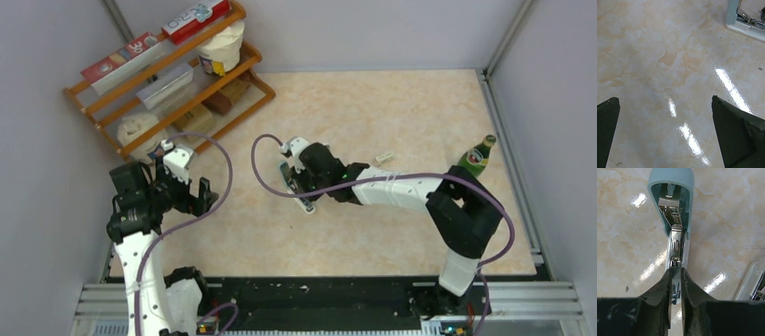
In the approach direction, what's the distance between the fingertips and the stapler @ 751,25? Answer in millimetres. Approx. 196 millimeters.
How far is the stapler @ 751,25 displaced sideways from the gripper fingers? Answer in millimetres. Right: 166 millimeters.
